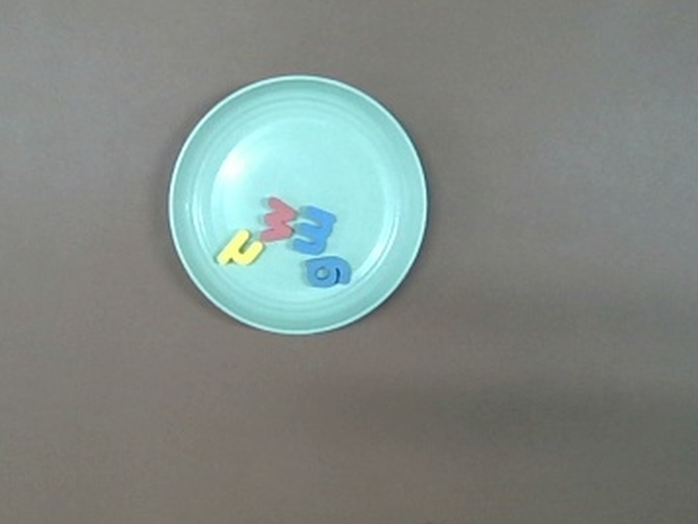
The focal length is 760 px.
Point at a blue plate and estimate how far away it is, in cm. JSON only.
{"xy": [298, 188], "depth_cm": 60.7}
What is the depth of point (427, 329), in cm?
62.3
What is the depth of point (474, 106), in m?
0.601
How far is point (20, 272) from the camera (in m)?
0.625
